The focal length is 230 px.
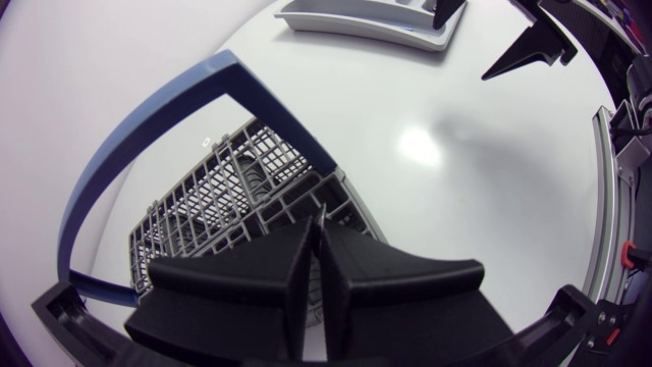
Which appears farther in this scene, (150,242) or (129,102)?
(129,102)

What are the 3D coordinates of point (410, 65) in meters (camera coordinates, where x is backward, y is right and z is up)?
(-0.304, 0.141, 0.151)

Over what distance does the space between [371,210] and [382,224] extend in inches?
0.78

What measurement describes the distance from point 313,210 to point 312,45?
1.230ft

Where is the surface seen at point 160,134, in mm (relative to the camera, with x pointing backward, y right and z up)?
(-63, -51, 11)

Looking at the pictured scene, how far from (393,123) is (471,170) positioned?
111 mm

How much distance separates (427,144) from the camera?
24.5 cm

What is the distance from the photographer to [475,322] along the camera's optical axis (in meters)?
0.03

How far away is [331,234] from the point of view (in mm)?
84

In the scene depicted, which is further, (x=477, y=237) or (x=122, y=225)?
(x=122, y=225)

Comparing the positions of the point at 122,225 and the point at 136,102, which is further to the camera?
the point at 136,102

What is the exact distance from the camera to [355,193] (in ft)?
0.40

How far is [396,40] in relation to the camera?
32.0cm

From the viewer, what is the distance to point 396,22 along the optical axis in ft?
1.15

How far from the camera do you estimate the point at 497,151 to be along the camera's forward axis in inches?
8.19

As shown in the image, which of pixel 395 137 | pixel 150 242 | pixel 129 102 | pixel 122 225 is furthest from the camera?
pixel 129 102

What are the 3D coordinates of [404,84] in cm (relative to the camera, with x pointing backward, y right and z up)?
(-29.2, 12.4, 11.5)

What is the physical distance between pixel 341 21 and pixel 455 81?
21.4cm

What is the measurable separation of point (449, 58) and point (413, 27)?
4.04 inches

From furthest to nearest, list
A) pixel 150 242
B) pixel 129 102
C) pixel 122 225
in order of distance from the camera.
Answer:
1. pixel 129 102
2. pixel 122 225
3. pixel 150 242

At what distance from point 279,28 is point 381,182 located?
465 mm

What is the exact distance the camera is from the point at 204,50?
55.1cm

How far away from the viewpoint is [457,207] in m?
0.20
